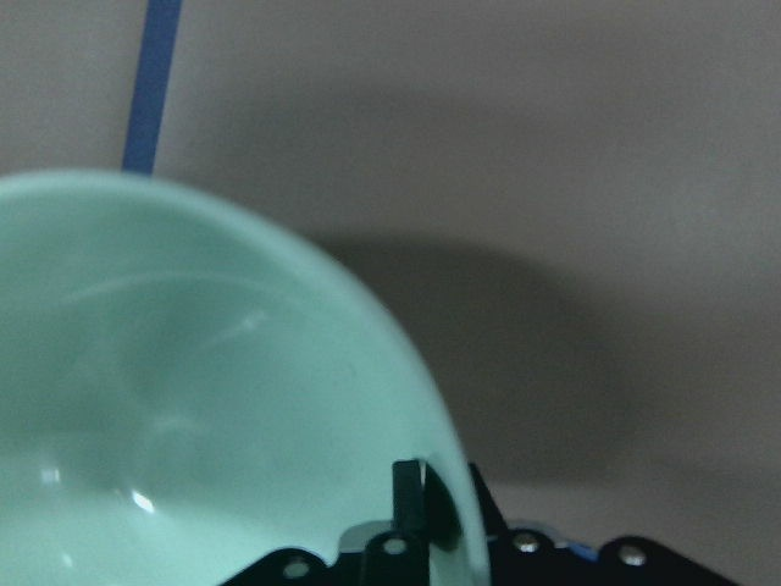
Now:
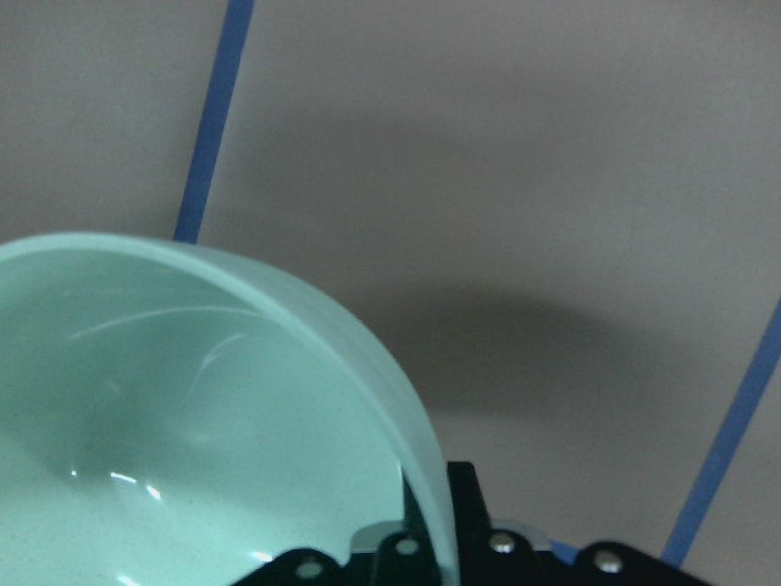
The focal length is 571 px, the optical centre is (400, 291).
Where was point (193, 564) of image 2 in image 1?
out of view
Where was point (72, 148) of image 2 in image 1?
[12, 98]
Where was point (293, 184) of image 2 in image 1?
[279, 135]
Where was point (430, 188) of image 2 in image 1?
[448, 135]
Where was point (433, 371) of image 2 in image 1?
[455, 361]
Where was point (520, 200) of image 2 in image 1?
[561, 147]
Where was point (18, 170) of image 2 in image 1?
out of view
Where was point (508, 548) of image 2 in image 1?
on the gripper
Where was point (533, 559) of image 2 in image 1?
on the gripper
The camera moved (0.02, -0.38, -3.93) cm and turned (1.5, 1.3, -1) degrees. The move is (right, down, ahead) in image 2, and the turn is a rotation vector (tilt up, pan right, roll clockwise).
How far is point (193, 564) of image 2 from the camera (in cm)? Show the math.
Match in image 1: out of view, so can't triangulate
Depth by eye ~ 18.5 cm
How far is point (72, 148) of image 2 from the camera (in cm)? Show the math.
Match in image 1: (12, 98)
Lens distortion: small
Without the rotation = (12, 98) rotated by (-1.5, -1.3, 1) degrees = (0, 105)
Disparity in x = 0 - 72 = -72 px
Pixels from centre = 0 - 400 = -400 px
Depth = (focal length * move right - pixels from centre * move ahead) / disparity = (571 * 0.02 - (-400) * (-3.93)) / (-72) = (11.42 - 1572) / (-72) = -1560.58 / (-72) = 21.7 cm
